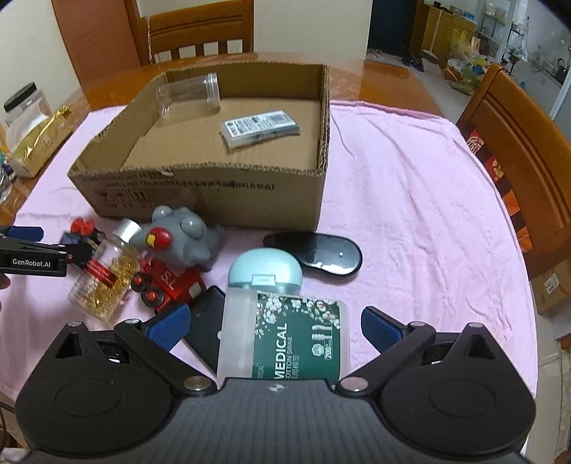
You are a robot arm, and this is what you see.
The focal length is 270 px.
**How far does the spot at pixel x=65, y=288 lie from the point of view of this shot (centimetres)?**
~22.0 centimetres

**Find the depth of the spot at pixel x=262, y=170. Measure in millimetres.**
~181 millimetres

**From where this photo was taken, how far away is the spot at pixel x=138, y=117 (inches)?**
~11.7 inches

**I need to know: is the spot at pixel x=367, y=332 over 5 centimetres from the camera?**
yes

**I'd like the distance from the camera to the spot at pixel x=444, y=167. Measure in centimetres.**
~29.0 centimetres

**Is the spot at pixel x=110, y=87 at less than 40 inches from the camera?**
yes

